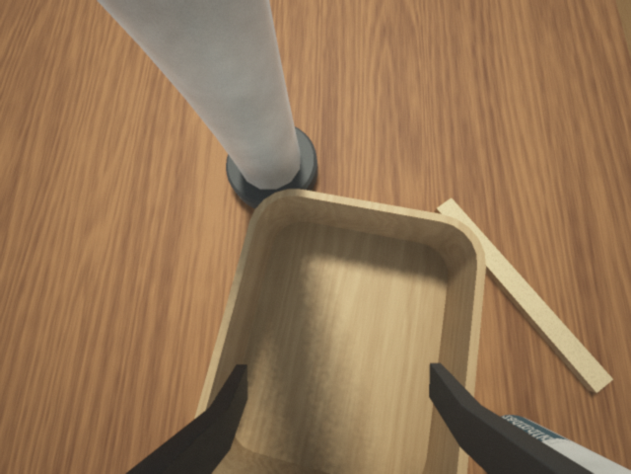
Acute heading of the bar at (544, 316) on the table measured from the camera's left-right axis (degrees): 55°
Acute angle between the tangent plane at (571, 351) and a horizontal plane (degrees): 0°
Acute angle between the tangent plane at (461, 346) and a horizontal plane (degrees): 90°
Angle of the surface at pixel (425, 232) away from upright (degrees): 0°
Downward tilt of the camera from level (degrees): 74°
